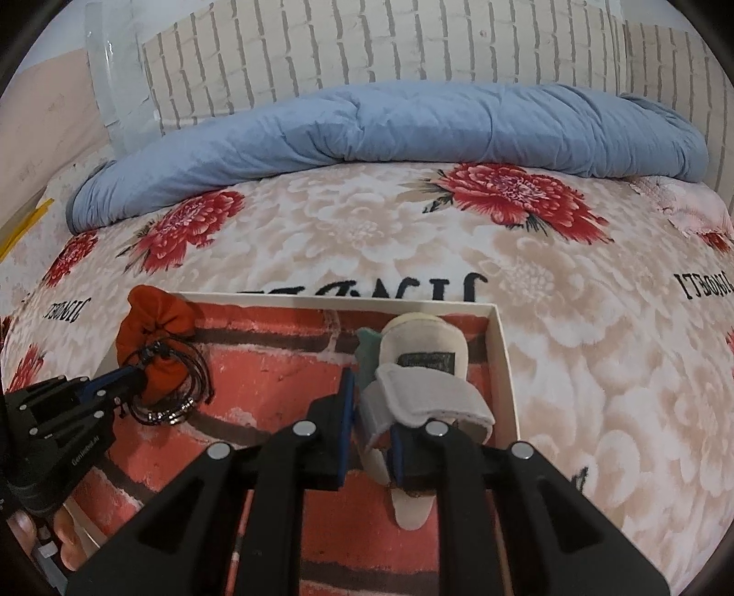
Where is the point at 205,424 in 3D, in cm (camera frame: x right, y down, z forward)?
(-11.9, 9.1, 16.7)

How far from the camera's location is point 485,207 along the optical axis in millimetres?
338

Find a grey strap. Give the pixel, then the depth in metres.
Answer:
(426, 399), 0.092 metres

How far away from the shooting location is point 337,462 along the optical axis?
6.6 centimetres

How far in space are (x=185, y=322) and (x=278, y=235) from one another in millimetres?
170

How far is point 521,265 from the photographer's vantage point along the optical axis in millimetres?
250

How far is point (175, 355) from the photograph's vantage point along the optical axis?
0.591 ft

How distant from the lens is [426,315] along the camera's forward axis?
0.16 meters

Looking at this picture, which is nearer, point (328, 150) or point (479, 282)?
point (479, 282)

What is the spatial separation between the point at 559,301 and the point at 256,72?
3.340 ft

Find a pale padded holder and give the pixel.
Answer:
(426, 353)

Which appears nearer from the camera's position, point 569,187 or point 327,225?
point 327,225

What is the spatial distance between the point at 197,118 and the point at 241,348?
40.15 inches

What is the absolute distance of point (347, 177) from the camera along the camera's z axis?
0.45m

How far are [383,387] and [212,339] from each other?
0.19 metres

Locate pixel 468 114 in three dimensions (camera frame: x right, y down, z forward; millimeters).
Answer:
(187, -348, 420)

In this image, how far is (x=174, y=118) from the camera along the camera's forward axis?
0.71 meters

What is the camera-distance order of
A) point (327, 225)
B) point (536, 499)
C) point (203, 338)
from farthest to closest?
1. point (327, 225)
2. point (203, 338)
3. point (536, 499)

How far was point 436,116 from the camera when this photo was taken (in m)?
0.43
